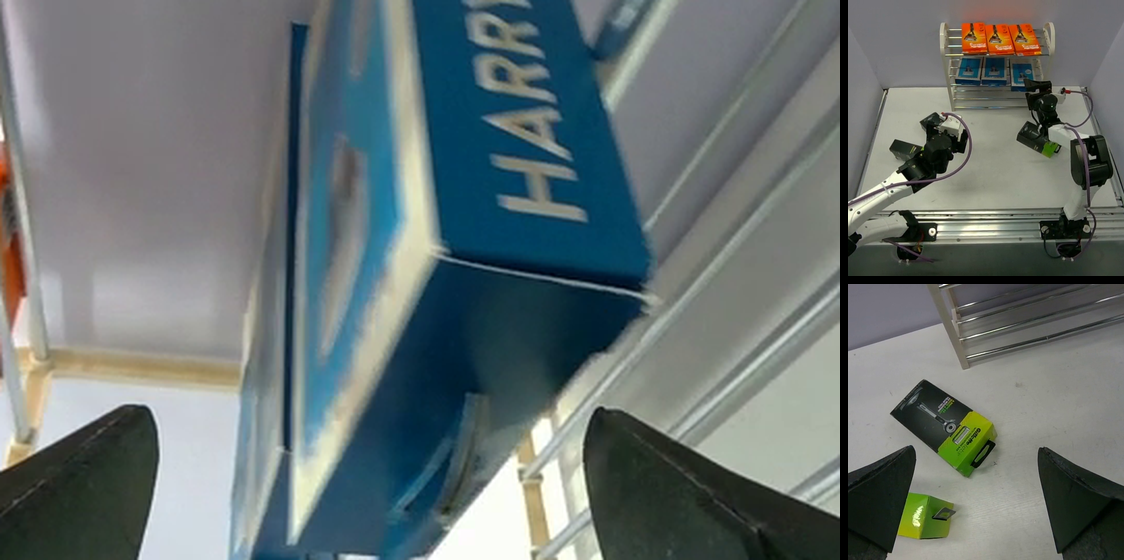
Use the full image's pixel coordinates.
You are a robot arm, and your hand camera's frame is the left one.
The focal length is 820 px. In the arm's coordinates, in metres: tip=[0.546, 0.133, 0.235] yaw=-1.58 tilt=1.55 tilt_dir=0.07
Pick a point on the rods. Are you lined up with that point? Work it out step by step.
Rods: at (790, 334)
Spot straight below the gripper: (369, 414)
Offset right in the picture ≈ -0.114 m (measured in the arm's xy plane; from this camera angle, the point appears right of the landing spot)
Offset up in the picture ≈ 0.123 m
Picture right, in the arm's axes = (cos(yaw), sin(yaw)) = (cos(-1.58), sin(-1.58)) = (-0.009, -1.000)
Picture up, in the arm's axes = (-sin(yaw), cos(yaw)) = (1.000, -0.009)
Move = offset right × picture right + offset up × picture up = -0.114 × (-0.009, -1.000) + 0.123 × (1.000, -0.009) = (0.124, 0.113) m
Goal = tip + move = (0.546, 0.133) + (0.124, 0.113) = (0.670, 0.246) m
Length of the move = √(0.124² + 0.113²) = 0.168 m
Lined up (within 0.02 m)? 0.168 ≥ 0.02, so no
